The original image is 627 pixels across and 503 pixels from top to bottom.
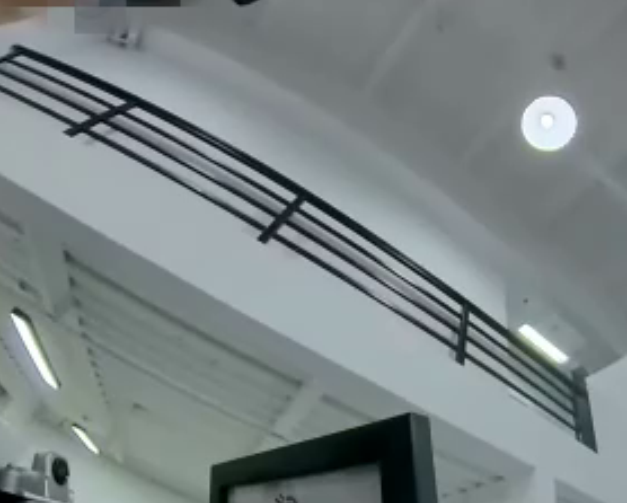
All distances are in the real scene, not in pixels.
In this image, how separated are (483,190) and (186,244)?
376.7cm

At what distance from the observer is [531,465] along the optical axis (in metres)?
1.512

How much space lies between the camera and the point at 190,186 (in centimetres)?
231.5

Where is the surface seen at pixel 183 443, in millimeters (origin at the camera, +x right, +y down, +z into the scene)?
(-1599, 2039, 3525)

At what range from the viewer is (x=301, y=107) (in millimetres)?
3728

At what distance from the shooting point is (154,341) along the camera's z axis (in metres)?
2.490

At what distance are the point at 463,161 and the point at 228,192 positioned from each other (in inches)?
119.36

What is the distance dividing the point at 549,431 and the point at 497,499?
864 mm

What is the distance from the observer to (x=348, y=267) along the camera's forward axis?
2.383 m

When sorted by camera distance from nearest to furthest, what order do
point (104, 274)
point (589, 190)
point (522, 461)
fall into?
point (522, 461) → point (104, 274) → point (589, 190)

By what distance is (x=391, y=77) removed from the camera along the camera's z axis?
4.017 metres

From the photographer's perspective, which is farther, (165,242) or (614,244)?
(614,244)

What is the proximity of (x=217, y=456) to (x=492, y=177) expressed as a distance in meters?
4.767

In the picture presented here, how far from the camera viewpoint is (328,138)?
377.2cm

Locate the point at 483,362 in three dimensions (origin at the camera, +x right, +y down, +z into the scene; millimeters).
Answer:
(1296, 803, 2300)

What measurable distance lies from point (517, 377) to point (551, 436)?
617mm

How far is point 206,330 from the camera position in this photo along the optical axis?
2.194 meters

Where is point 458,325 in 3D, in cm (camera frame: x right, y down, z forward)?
(111.0, 53.6, 243.3)

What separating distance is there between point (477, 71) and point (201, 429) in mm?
4763

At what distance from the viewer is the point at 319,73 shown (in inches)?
165.22

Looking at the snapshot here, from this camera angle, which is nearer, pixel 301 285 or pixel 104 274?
pixel 301 285

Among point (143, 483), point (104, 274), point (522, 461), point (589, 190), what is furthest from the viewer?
point (143, 483)

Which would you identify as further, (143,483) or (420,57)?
(143,483)
